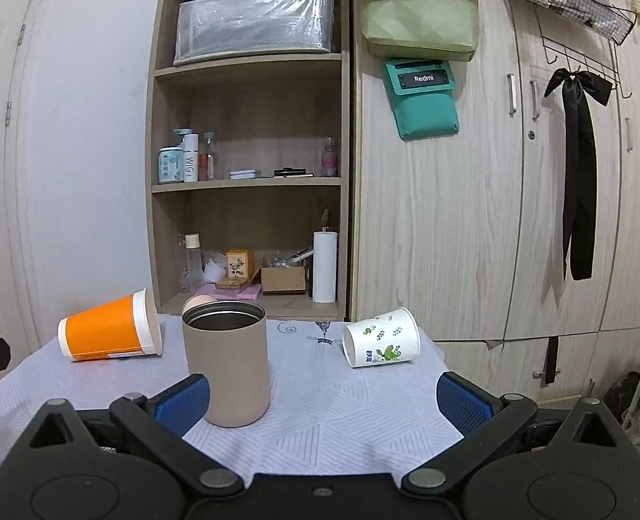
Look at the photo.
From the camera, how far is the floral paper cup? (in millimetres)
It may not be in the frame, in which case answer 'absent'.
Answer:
401
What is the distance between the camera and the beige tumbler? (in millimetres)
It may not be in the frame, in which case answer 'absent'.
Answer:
275
